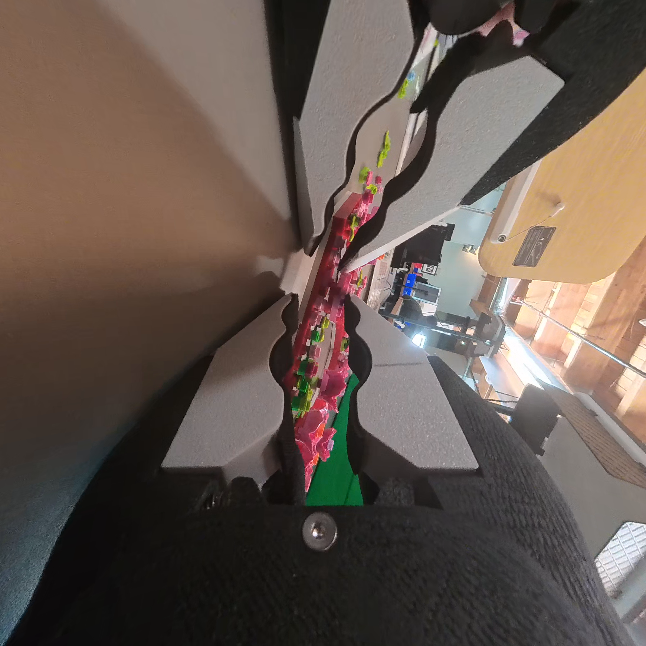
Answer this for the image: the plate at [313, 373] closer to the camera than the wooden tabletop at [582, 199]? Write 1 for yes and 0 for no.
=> 1
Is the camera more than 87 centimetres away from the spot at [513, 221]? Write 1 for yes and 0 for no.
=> 0
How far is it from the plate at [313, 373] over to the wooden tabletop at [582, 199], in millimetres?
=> roughly 537 millimetres
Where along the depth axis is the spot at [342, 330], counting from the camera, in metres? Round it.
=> roughly 0.16 metres
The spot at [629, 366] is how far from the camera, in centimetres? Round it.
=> roughly 275 centimetres
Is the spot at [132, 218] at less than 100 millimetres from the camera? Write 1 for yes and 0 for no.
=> 1
